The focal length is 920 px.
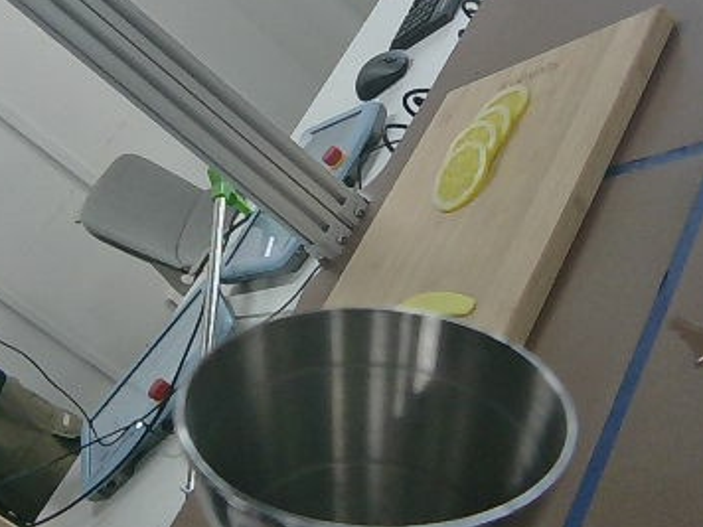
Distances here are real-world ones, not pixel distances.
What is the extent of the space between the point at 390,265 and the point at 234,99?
0.21 meters

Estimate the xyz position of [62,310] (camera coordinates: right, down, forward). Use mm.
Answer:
(-829, 137, 2600)

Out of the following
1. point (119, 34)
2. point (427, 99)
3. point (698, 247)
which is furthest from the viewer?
point (427, 99)

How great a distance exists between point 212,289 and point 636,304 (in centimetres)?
78.4

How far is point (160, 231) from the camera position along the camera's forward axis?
2194 mm

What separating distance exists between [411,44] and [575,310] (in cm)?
97.2

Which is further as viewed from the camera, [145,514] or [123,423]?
[123,423]

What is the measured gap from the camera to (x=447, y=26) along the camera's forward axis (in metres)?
1.36

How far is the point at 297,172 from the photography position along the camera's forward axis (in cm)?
80.1

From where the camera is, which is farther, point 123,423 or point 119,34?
point 123,423

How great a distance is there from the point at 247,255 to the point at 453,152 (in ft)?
2.03

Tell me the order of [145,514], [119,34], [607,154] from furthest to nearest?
1. [145,514]
2. [119,34]
3. [607,154]

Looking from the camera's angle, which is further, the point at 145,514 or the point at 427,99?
the point at 145,514

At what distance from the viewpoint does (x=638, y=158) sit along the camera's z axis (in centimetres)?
57.3

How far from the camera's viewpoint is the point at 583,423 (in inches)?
18.44

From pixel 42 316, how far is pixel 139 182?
57.1 centimetres

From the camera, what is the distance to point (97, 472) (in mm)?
1174

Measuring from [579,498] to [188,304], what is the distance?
37.90 inches

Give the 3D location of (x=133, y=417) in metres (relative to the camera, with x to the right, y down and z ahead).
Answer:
(-0.287, 0.202, 1.208)

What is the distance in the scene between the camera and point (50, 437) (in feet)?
5.42

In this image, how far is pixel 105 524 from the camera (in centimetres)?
113.0

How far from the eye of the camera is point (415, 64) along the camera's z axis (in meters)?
1.37

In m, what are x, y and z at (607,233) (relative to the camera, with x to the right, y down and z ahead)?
(0.149, -0.018, 0.550)
